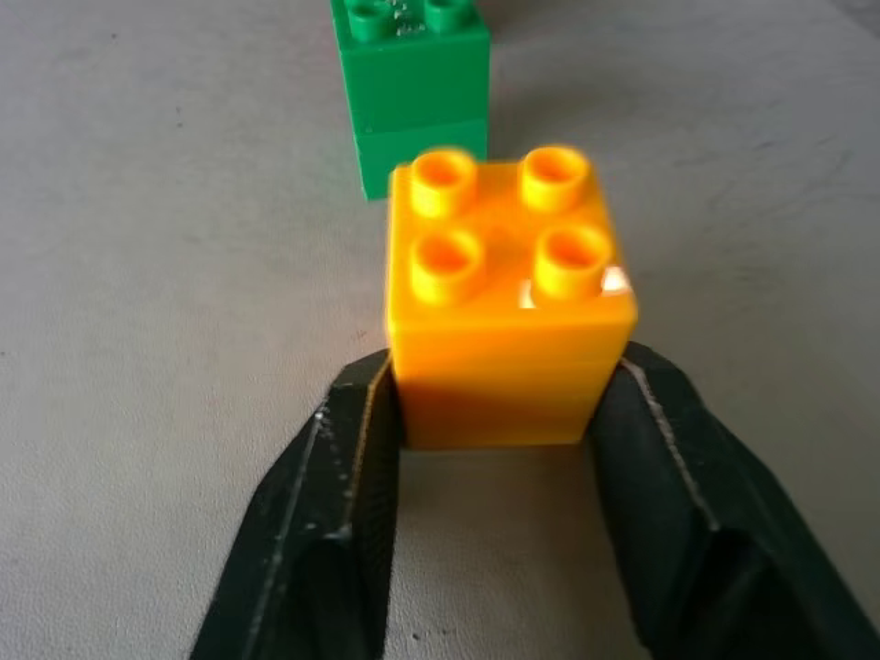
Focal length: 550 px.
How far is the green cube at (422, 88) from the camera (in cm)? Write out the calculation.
Actual size ≈ 3.1 cm
Edge pixels: (349, 101), (488, 77)
Size in pixels = sqrt((488 - 349)^2 + (101 - 77)^2) = 141 px
Depth = focal length * actual size / size in pixels = 550 * 3.1 / 141 = 12.1 cm
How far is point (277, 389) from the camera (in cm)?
10.4
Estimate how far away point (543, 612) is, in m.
0.079
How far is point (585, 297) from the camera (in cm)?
7.1
